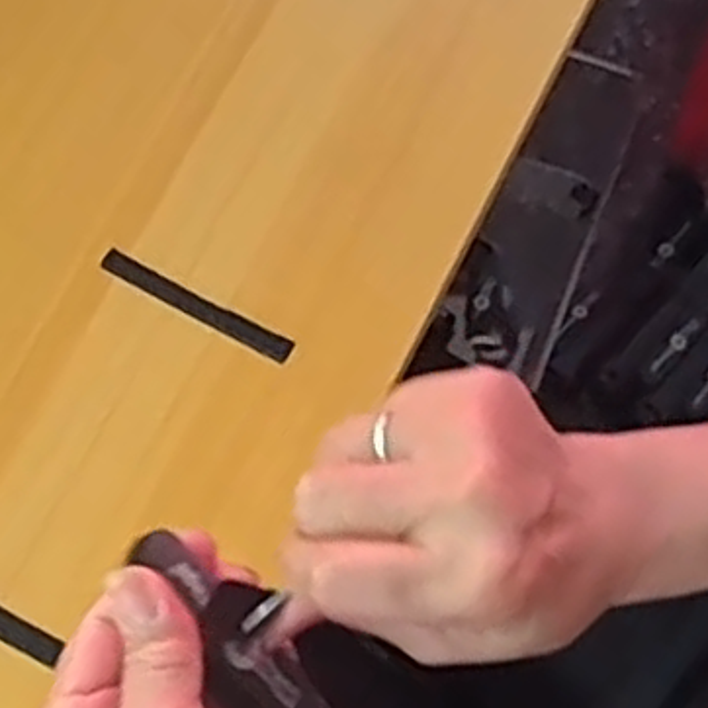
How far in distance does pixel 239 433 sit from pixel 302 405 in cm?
2.6

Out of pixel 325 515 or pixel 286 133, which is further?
pixel 286 133

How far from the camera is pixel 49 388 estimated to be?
0.461m

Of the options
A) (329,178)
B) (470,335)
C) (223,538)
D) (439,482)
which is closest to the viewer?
(439,482)

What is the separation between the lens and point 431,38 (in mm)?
493

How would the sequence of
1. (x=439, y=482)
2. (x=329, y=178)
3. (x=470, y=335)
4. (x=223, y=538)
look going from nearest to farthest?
(x=439, y=482)
(x=223, y=538)
(x=329, y=178)
(x=470, y=335)

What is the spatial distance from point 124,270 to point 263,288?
5.6cm

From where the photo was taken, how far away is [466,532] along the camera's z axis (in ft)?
1.007

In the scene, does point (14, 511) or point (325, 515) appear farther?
point (14, 511)

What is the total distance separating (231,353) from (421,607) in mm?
176

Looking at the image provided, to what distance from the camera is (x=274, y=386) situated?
45.3 cm

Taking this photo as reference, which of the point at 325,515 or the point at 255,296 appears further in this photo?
the point at 255,296

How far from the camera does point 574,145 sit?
1110mm

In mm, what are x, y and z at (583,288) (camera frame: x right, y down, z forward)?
(201, -57, 1023)

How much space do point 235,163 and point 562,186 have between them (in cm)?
69.9

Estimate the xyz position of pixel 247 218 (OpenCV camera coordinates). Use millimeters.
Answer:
(-42, -54, 475)

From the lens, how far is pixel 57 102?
497 millimetres

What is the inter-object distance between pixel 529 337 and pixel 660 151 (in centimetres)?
23.2

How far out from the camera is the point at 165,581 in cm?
32.8

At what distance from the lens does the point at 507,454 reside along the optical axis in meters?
0.319

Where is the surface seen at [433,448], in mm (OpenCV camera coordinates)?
(22, 26, 319)

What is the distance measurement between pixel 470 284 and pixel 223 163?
0.583m

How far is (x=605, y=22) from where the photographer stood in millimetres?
1173
